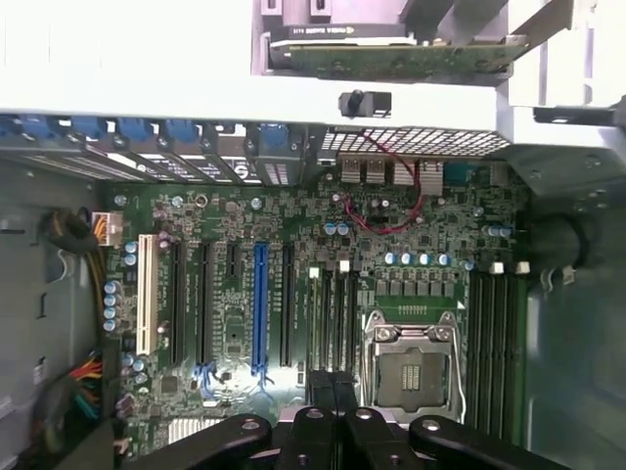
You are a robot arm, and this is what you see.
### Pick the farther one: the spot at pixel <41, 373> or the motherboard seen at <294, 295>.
The motherboard seen at <294, 295>.

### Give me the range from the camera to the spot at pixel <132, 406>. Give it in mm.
285 mm.

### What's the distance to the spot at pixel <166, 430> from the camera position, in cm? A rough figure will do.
29 cm.

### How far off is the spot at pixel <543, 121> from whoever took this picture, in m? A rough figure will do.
0.16 m.

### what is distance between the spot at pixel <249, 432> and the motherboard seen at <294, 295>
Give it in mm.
201 mm.

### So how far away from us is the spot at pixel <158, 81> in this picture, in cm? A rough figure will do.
14 cm.

